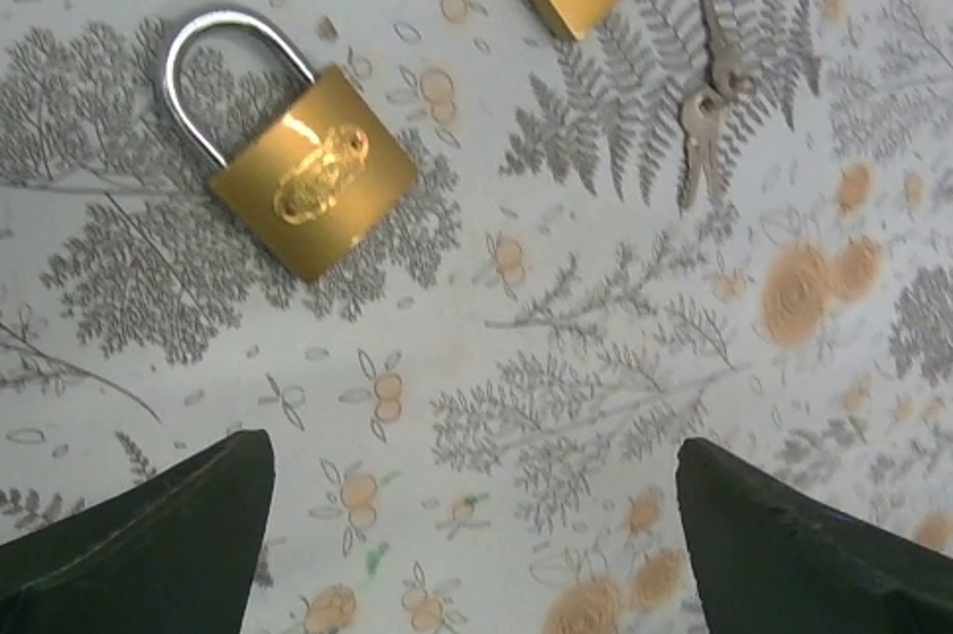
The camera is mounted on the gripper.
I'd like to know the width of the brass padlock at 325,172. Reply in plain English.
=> Around 0.047 m, I'd say.
